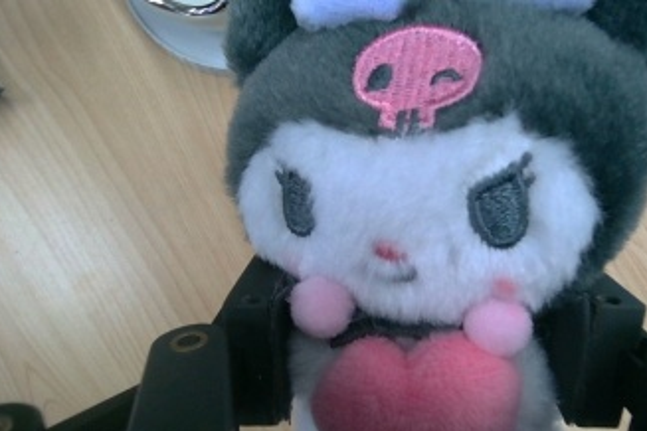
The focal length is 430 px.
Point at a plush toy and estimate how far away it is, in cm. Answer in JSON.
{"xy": [442, 135], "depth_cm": 6.6}
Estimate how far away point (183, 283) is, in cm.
32.0
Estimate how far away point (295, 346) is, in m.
0.081
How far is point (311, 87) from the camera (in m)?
0.069
